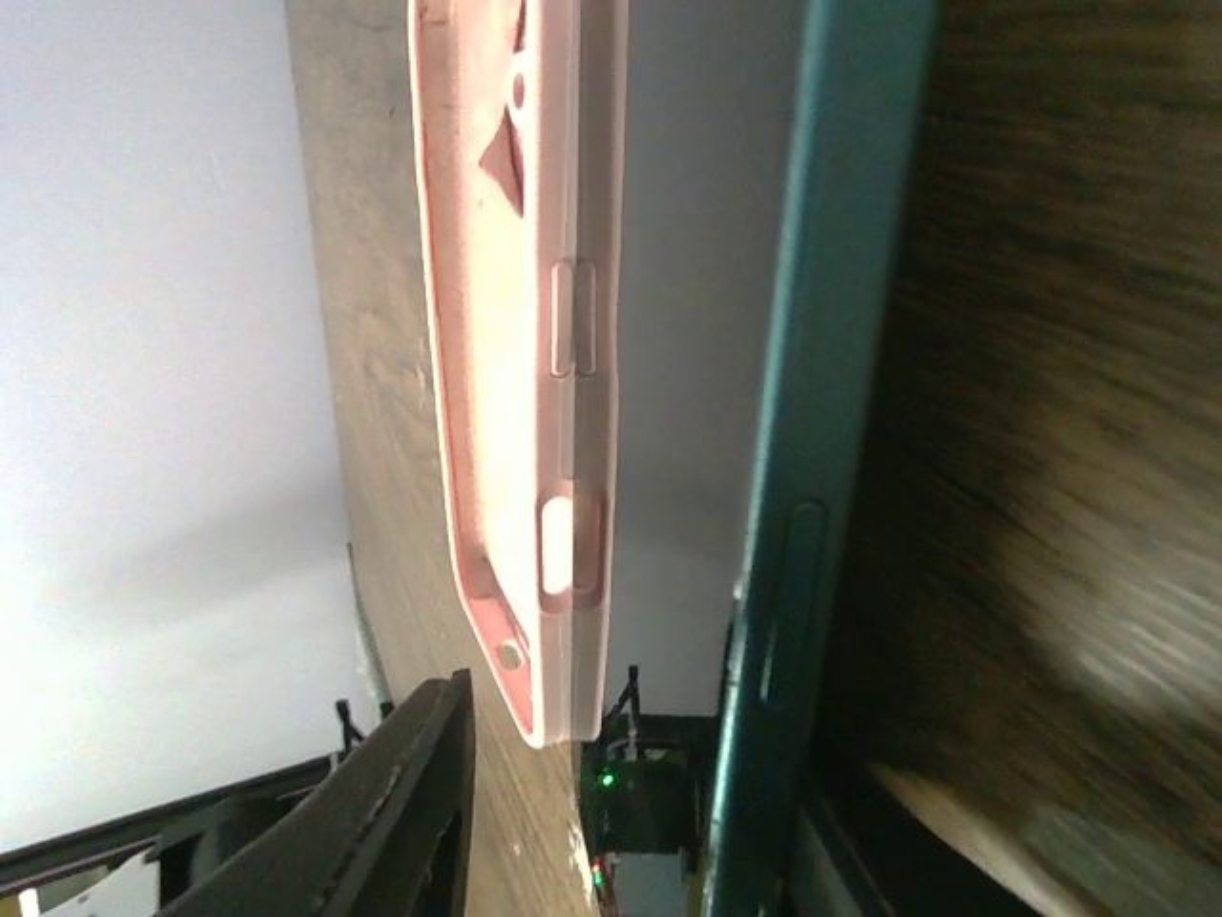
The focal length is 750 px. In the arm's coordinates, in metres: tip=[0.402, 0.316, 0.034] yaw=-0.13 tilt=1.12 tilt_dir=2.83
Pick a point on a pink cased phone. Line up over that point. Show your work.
Pink cased phone: pixel (499, 132)
Where the gripper would land: (704, 702)
Offset right in the image ≈ -0.068 m
Offset up in the image ≈ 0.079 m
Image right, in the arm's axes = (cos(yaw), sin(yaw)) = (cos(-0.13), sin(-0.13)) = (0.992, -0.130)
Image up, in the arm's axes = (-sin(yaw), cos(yaw)) = (0.130, 0.992)
Move = offset right * image right + offset up * image up = -0.068 * (0.992, -0.130) + 0.079 * (0.130, 0.992) = (-0.057, 0.087) m
New position = tip + move = (0.402, 0.316) + (-0.057, 0.087) = (0.345, 0.403) m
Distance to move = sqrt((-0.057)^2 + 0.087^2) = 0.104 m
Lined up before the move (within 0.02 m)? 0.104 >= 0.02, so no
